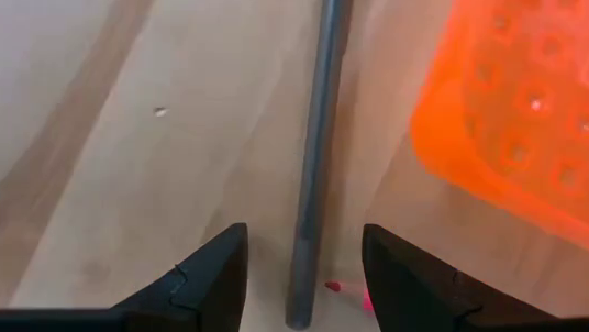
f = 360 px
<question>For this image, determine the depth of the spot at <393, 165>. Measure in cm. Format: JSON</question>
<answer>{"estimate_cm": 12.0}</answer>
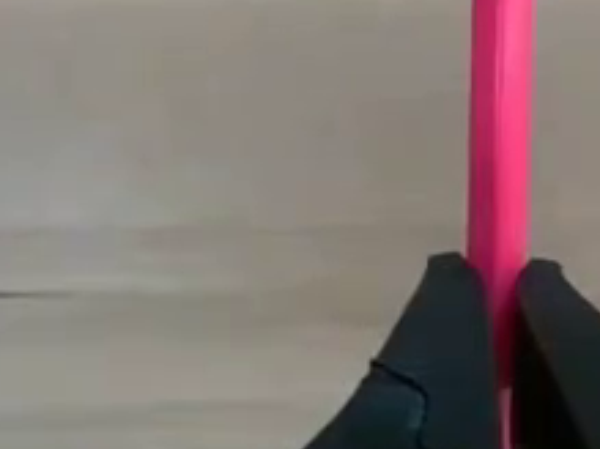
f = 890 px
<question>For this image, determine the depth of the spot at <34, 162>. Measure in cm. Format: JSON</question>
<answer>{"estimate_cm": 19.7}</answer>
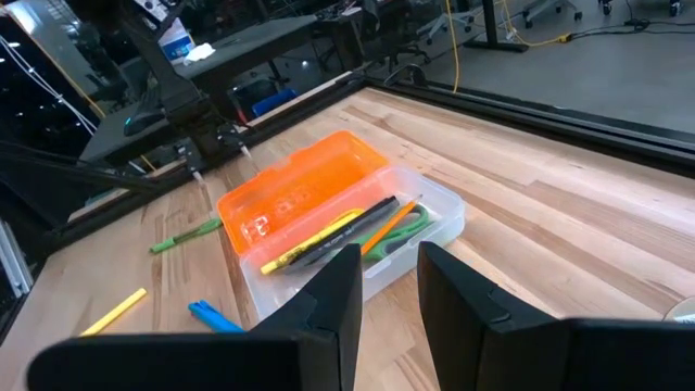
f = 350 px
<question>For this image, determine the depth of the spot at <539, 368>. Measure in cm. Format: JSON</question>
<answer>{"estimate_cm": 4.4}</answer>
